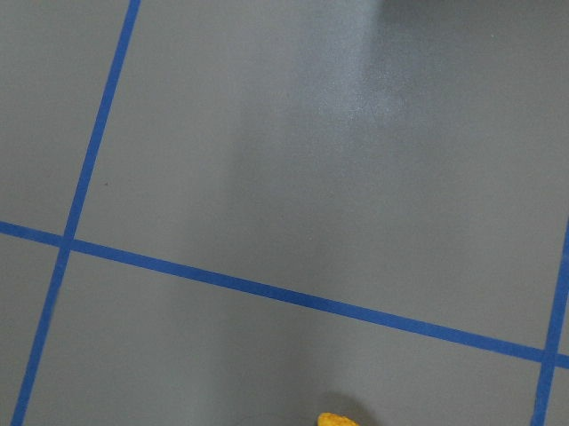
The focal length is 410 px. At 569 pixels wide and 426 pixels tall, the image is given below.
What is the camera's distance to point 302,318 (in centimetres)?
32.9

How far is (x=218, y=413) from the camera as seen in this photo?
327 mm

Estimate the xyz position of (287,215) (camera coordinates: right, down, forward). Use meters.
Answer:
(0.002, 0.003, 0.338)

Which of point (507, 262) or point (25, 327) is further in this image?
point (25, 327)

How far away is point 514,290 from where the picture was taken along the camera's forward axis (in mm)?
318

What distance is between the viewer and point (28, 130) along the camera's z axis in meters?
0.362

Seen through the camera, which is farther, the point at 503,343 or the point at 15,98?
the point at 15,98

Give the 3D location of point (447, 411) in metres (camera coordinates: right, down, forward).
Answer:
(0.125, 0.153, 0.313)

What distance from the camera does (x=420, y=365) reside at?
1.044ft

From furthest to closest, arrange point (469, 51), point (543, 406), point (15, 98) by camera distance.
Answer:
point (15, 98), point (469, 51), point (543, 406)

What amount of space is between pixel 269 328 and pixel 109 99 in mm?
241

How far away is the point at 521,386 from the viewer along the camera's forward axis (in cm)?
31.1

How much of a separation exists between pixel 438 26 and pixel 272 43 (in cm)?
14.0

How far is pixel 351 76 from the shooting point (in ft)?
1.129

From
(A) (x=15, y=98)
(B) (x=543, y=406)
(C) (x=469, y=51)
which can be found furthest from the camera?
(A) (x=15, y=98)

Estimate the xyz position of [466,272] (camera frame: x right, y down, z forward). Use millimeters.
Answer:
(143, 48, 322)

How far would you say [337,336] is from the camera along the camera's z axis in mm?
325

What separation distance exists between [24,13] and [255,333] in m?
0.355

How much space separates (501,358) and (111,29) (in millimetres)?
426

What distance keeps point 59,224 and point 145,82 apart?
0.469ft

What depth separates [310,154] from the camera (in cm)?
34.1

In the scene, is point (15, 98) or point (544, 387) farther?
point (15, 98)

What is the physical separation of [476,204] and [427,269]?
65 millimetres
